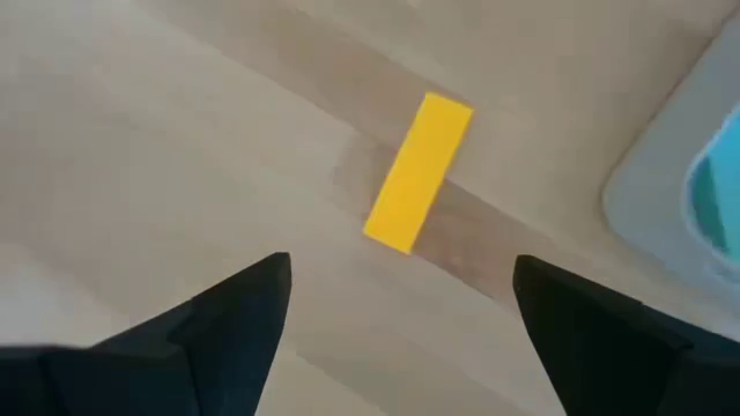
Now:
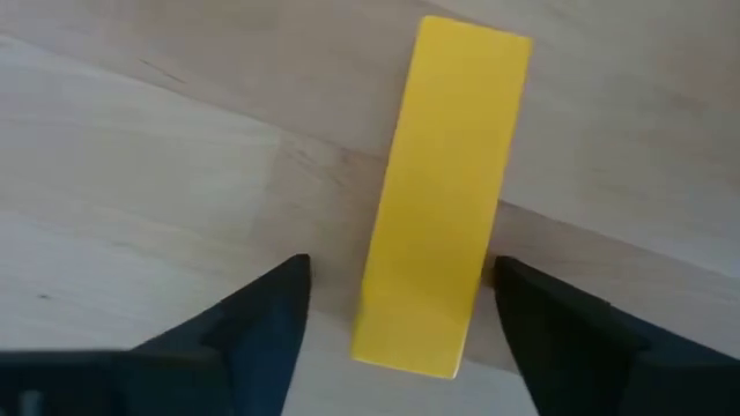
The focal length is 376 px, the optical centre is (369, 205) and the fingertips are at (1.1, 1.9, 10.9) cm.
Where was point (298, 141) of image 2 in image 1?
[361, 136]
